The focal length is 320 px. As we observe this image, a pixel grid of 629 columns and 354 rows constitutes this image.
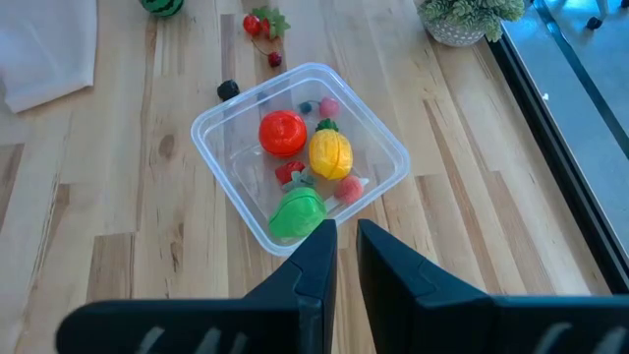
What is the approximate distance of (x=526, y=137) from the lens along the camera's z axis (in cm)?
43.1

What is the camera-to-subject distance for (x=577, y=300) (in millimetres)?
36

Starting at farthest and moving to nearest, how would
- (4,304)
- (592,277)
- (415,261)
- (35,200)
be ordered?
(592,277)
(35,200)
(4,304)
(415,261)

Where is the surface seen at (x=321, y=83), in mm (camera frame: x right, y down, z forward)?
(7, -128, 430)

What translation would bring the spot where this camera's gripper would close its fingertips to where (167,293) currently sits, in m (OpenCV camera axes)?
(-0.156, 0.093, 0.198)

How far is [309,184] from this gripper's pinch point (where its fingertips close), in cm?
25.0

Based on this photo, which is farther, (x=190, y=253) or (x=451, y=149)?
(x=451, y=149)

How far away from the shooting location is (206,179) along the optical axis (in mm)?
359

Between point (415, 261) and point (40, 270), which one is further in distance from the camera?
point (40, 270)

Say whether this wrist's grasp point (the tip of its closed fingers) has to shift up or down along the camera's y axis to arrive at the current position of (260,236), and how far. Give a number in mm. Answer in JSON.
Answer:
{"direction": "down", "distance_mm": 42}

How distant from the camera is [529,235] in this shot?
0.373 metres

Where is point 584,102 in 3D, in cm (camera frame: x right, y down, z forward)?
(139.4, -39.4, 164.2)

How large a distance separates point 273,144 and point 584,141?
1809 mm

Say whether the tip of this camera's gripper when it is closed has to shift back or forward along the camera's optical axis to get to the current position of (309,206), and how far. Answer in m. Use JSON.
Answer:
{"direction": "forward", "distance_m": 0.196}

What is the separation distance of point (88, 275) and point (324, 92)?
333 mm

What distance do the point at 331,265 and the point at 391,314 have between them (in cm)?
1.7

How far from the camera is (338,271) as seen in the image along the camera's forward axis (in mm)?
330

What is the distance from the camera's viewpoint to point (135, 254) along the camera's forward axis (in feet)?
1.044

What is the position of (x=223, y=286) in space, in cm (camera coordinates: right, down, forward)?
(-9.3, 10.8, 31.5)

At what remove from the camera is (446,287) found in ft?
0.203

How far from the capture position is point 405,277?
0.066m

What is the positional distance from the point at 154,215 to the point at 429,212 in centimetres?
30.6

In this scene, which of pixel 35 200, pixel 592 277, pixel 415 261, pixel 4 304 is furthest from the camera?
pixel 592 277

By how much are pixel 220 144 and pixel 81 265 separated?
0.186 m

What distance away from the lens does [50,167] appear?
0.345 m

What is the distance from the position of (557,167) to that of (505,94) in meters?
0.126

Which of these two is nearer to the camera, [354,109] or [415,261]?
[415,261]
